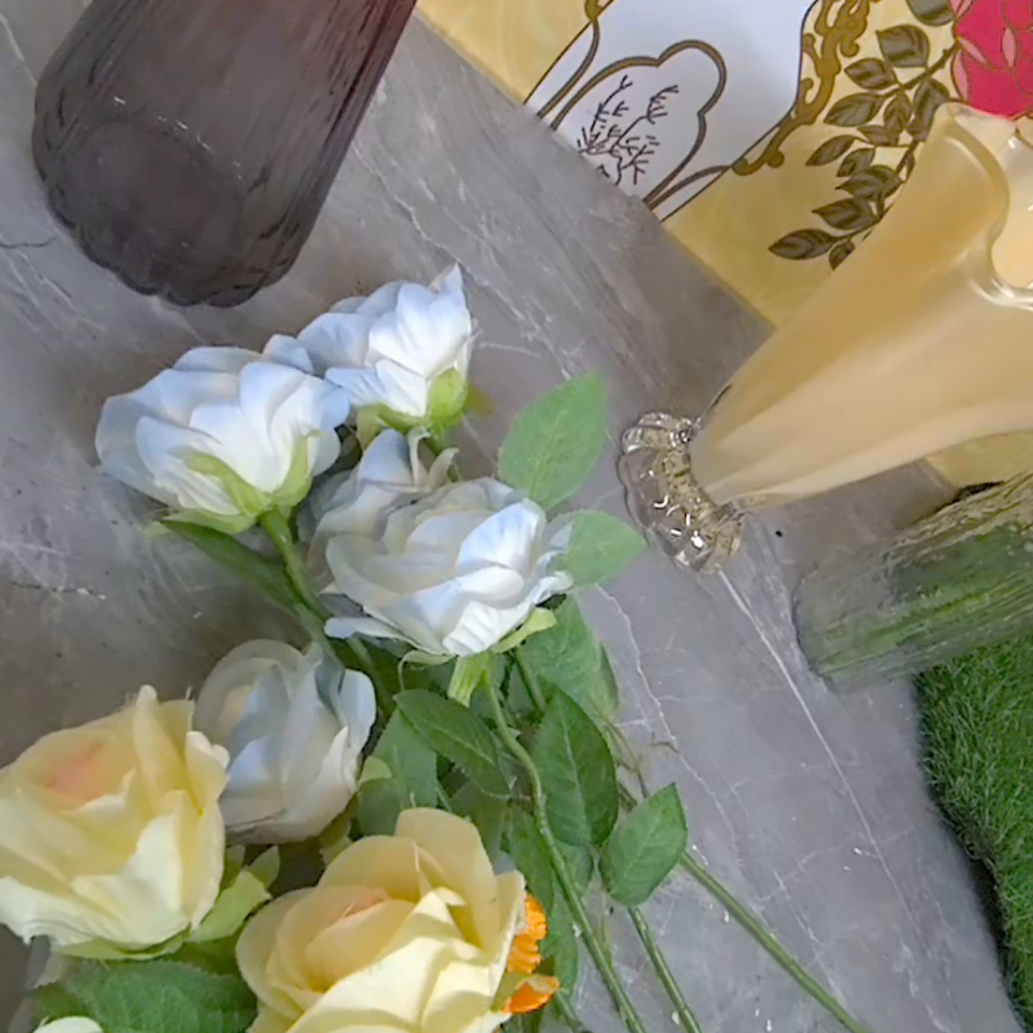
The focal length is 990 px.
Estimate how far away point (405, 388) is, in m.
0.39
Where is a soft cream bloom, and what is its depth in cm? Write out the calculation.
Location: (86, 847)
Edge pixels: (26, 752), (165, 942)
Size in the image = √((165 - 26)² + (942 - 752)²) = 235 px
Actual size ≈ 5.8 cm
Distance from the camera = focal length · actual size / size in the image = 990 · 5.8 / 235 = 24.4 cm
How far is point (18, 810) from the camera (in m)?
0.23
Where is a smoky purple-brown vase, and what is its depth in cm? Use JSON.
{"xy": [214, 73], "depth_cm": 32.0}
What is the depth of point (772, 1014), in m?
0.49
